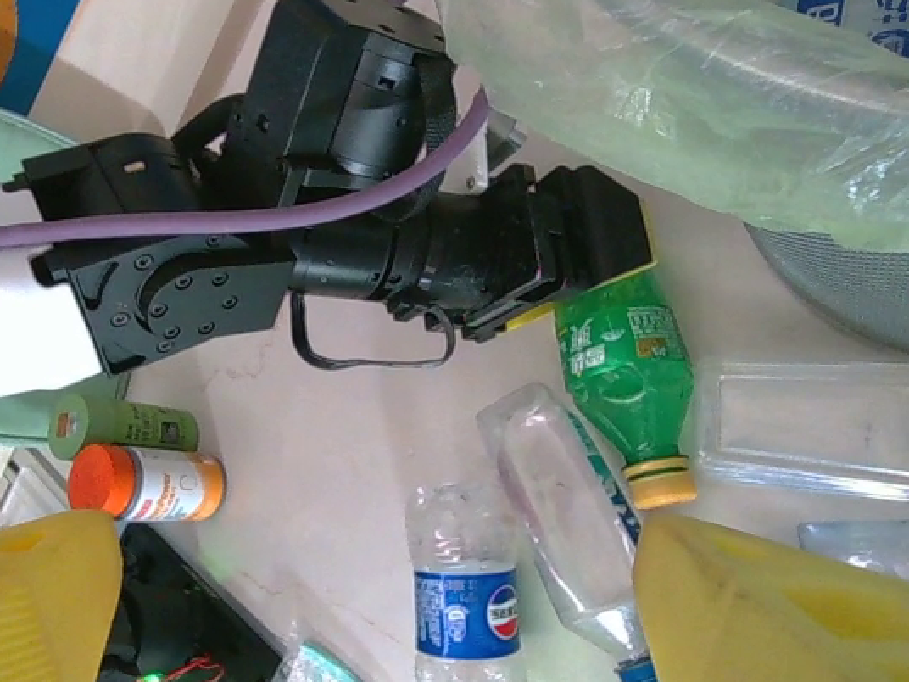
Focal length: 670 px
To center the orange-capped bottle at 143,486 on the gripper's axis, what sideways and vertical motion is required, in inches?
left: 6.3 inches and down: 9.7 inches
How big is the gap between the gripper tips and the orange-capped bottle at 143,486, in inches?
16.1 inches
